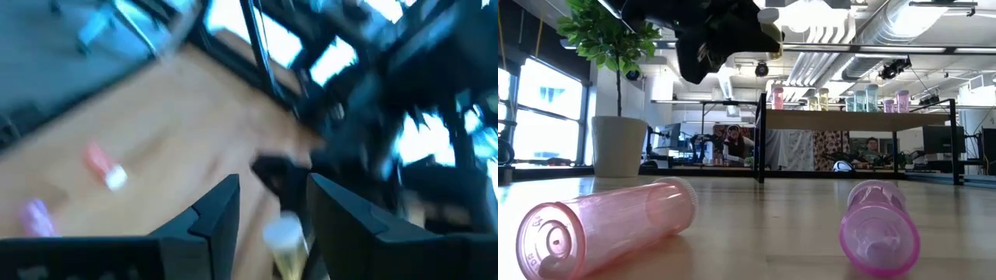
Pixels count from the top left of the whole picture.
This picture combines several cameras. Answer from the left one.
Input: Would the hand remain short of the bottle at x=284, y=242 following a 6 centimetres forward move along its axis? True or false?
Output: false
